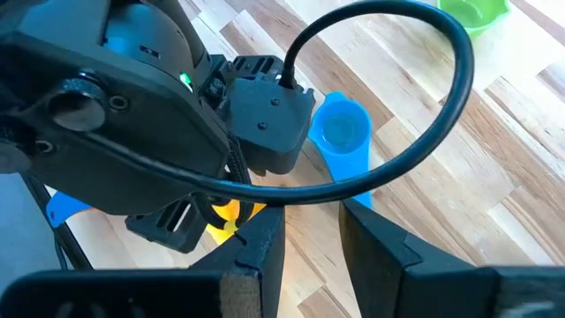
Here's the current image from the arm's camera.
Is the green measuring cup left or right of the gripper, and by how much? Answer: right: 20.2 centimeters
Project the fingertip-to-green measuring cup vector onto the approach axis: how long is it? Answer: 25.6 centimeters
